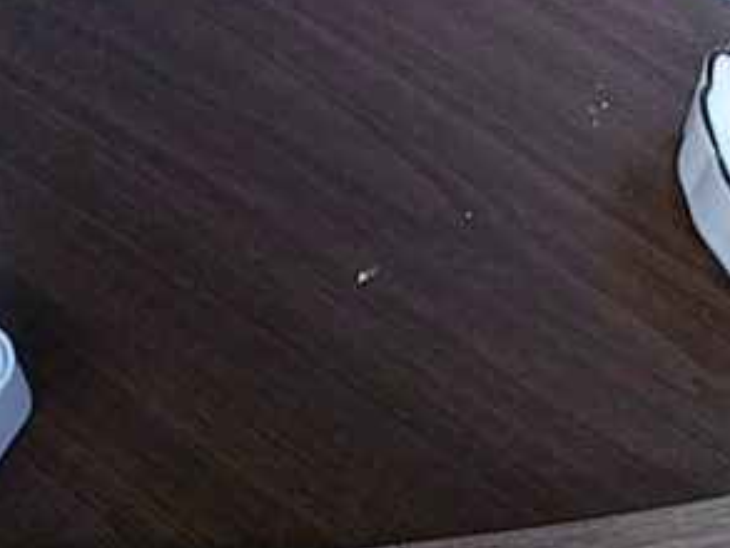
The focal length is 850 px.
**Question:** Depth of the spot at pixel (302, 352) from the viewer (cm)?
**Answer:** 29.2 cm.

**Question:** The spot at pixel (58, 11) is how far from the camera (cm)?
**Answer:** 34.0 cm.

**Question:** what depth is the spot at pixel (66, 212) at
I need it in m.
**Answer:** 0.296 m.

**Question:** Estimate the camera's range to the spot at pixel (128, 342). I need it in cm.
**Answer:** 28.0 cm.

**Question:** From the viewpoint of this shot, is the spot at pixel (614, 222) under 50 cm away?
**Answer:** Yep.

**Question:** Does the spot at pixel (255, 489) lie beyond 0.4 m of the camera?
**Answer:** Nope.

